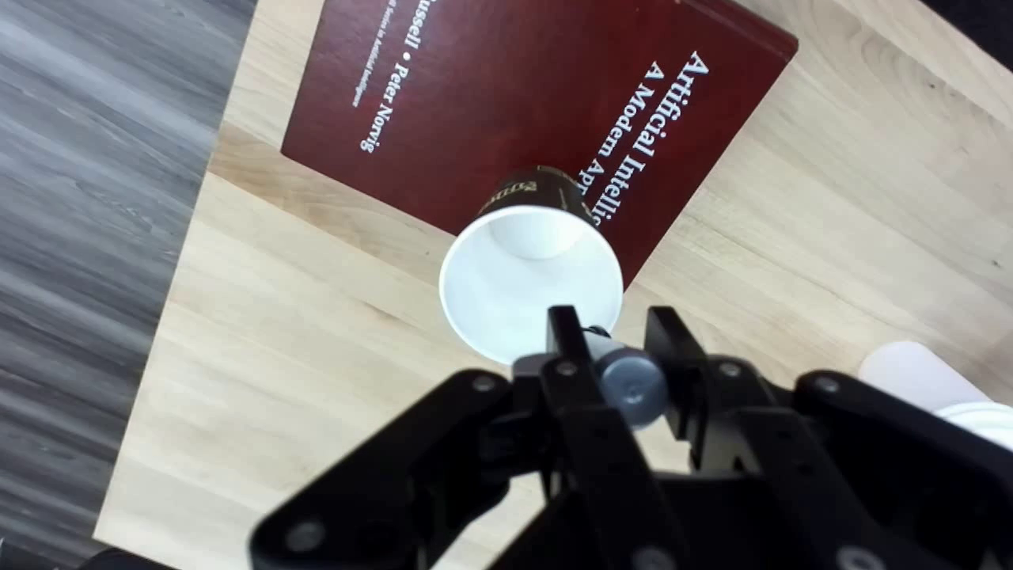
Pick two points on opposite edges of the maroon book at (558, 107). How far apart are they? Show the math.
True size: about 24.5 cm
Edge pixels: (315, 38), (720, 154)
Apparent size = sqrt((720 - 315)^2 + (154 - 38)^2) = 421 px
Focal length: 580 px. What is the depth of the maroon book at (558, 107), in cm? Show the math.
Depth = focal length * true size / apparent size = 580 * 24.5 / 421 = 33.8 cm
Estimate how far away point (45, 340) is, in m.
1.655
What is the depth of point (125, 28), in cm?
122.1
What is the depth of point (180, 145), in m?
1.341
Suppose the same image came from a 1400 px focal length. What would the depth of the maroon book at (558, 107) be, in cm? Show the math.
Depth = focal length * true size / apparent size = 1400 * 24.5 / 421 = 81.5 cm
